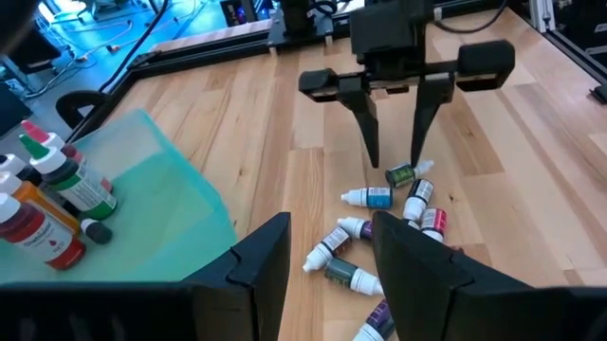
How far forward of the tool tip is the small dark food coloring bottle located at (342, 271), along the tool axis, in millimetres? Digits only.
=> 104
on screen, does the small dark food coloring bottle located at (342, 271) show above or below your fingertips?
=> below
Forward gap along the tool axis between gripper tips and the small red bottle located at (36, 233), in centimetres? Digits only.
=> 15
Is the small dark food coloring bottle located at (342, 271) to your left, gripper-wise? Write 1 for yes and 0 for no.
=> 0
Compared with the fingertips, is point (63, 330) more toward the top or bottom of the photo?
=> bottom
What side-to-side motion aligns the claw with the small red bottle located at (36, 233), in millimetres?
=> 267 left
